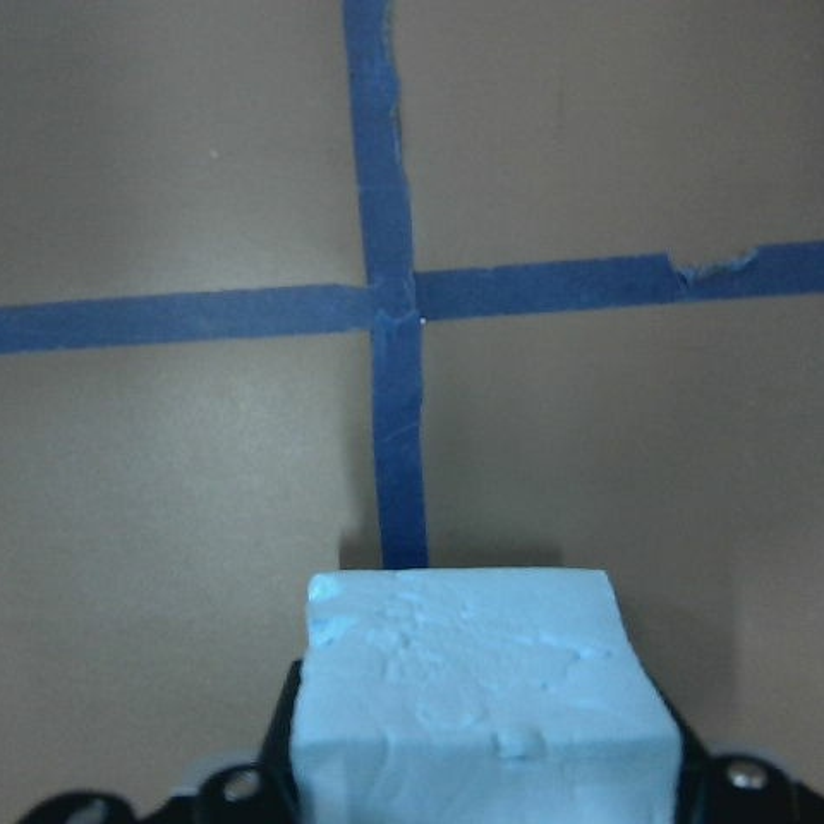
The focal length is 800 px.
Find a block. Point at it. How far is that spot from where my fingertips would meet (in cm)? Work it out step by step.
Where the fingertips would meet: pixel (463, 699), depth ≈ 16.0 cm
Block: pixel (472, 696), depth ≈ 12.7 cm
Ahead = object depth − fingertip depth = 12.7 − 16.0 = -3.3 cm
Right of the fingertips ≈ -0.1 cm
Down from the fingertips ≈ -1.2 cm
Total distance = √(ahead² + right² + down²) = √((-3.3)² + (-0.1)² + (-1.2)²) = 3.5 cm
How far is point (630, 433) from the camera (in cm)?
16.3
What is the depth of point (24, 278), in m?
0.17
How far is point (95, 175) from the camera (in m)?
0.16
